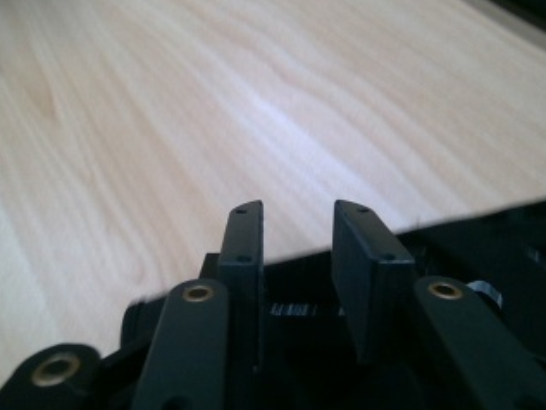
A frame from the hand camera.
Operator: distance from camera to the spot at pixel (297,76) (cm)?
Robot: ~19.5cm
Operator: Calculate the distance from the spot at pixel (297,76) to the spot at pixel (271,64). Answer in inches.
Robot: ~0.6in
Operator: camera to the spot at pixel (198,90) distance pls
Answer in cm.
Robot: ~19.3cm
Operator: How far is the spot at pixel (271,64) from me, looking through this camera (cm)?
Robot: ~19.9cm
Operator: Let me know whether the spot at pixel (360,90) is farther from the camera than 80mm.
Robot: Yes
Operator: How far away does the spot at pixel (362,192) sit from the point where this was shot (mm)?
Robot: ~165mm
